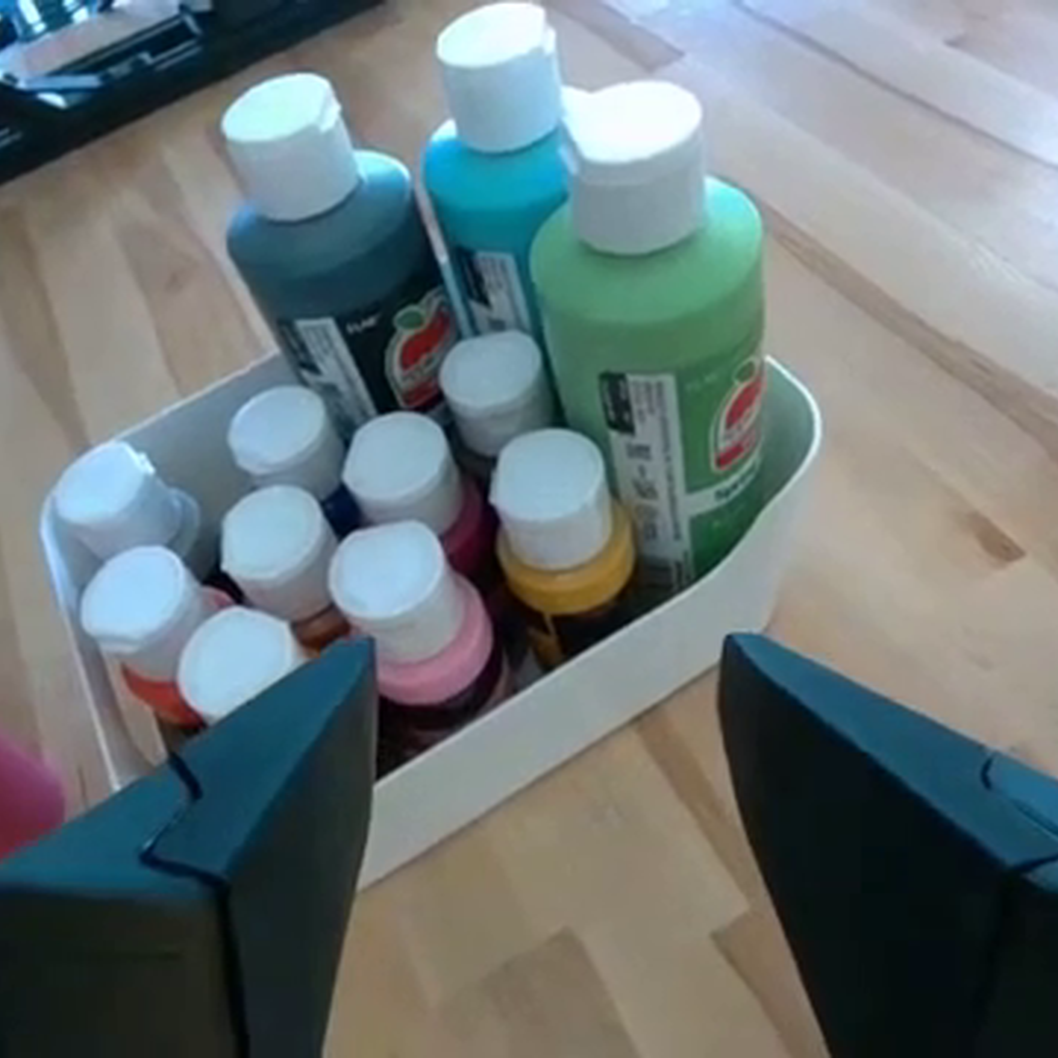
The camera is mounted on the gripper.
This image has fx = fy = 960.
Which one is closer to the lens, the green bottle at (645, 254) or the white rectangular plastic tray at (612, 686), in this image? It's the green bottle.
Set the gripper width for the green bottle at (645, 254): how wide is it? roughly 5 cm
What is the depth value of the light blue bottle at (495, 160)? It's 23 cm away.
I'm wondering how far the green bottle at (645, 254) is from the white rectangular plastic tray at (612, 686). Just about 12 cm.
